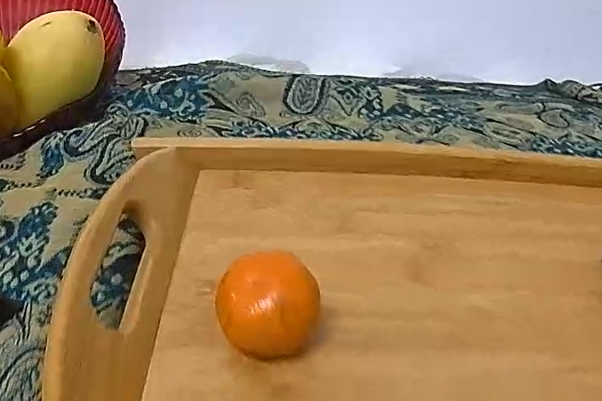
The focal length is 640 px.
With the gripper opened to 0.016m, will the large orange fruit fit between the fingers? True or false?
False
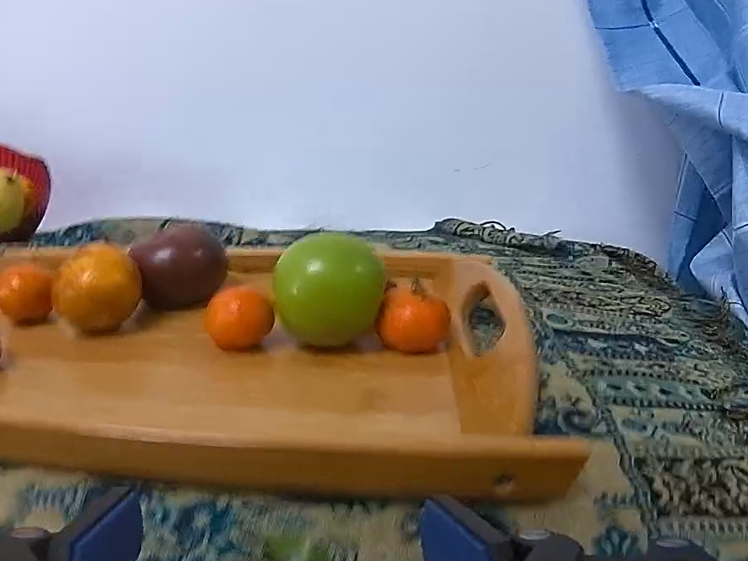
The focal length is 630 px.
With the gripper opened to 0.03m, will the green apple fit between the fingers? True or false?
False
